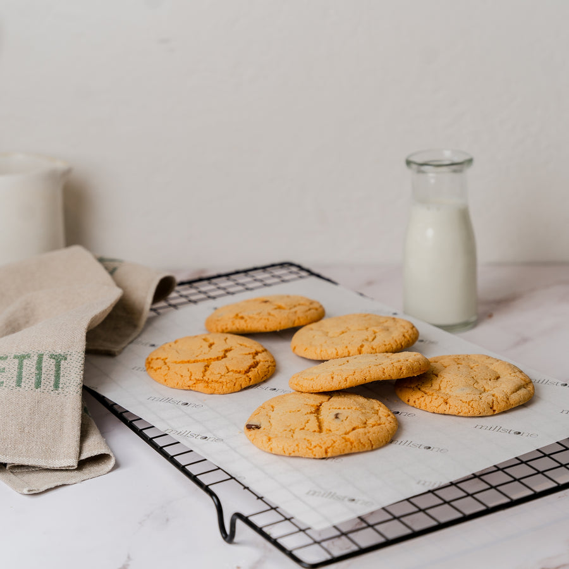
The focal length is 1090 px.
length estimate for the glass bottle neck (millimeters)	43
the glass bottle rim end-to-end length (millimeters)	52
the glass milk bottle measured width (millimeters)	54
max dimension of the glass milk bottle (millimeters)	137
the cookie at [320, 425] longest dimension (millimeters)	90
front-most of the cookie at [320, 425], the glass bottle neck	cookie
